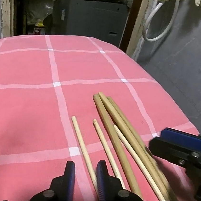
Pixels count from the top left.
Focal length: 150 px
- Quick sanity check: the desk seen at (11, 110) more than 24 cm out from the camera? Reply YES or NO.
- NO
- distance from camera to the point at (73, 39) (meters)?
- About 0.332 m from the camera.
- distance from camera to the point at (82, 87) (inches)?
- 8.0 in.
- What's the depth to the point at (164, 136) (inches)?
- That's 5.9 in.
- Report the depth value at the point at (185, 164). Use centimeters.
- 9.9 cm.
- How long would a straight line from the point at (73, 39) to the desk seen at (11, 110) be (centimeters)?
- It comes to 24.9 cm.
